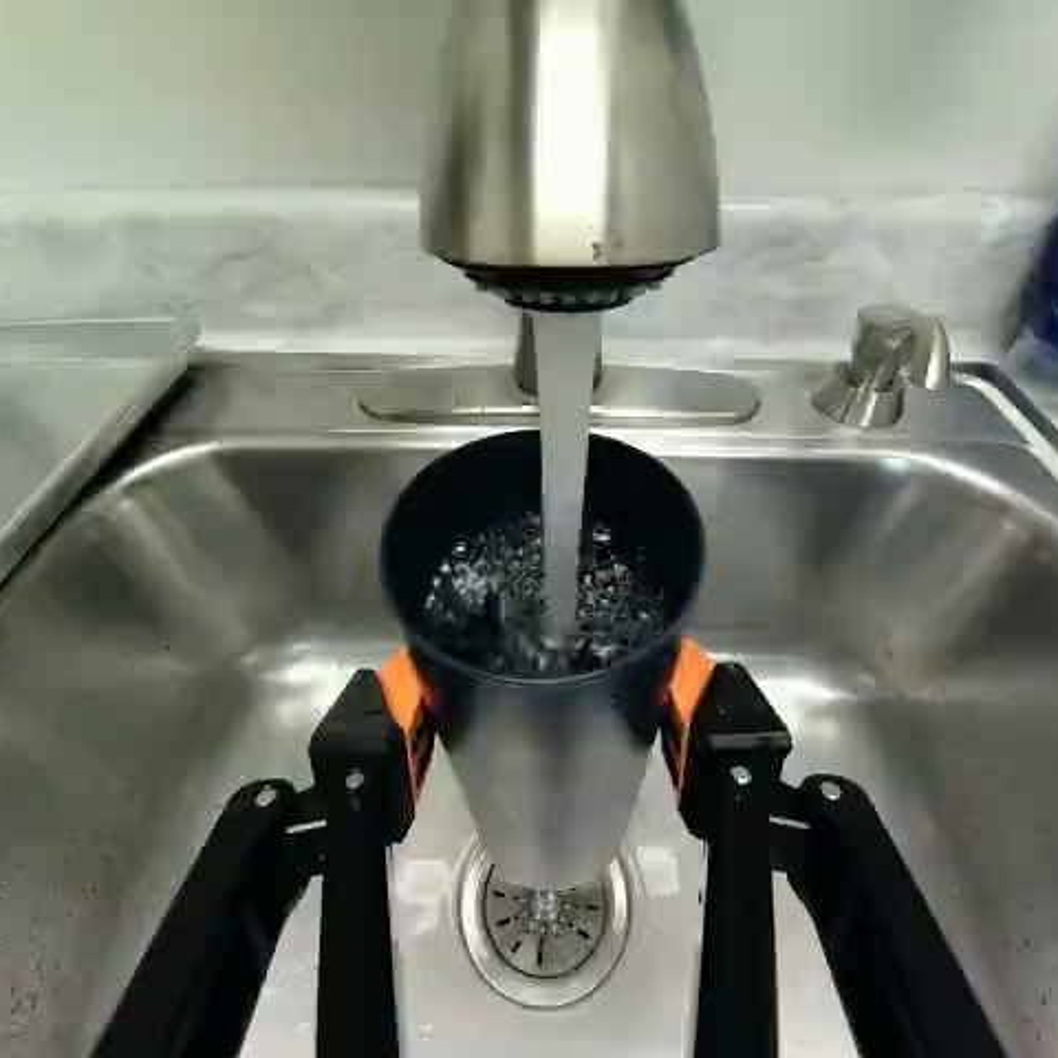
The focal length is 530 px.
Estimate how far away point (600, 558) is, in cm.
15.1
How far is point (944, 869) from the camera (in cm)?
32.3
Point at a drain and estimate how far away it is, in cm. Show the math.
Pixel: (545, 946)
Endpoints: (458, 915), (624, 941)
Span in pixels = √((624 − 458)² + (941 − 915)²) = 168 px
Actual span ≈ 10.8 cm
Depth = focal length × actual span ÷ span in pixels = 530 × 10.8 ÷ 168 = 34.1 cm
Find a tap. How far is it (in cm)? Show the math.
Pixel: (902, 342)
Endpoints: (860, 426), (920, 314)
Span in pixels = √((920 − 860)² + (426 − 314)²) = 127 px
Actual span ≈ 7.3 cm
Depth = focal length × actual span ÷ span in pixels = 530 × 7.3 ÷ 127 = 30.5 cm
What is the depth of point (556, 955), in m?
0.332
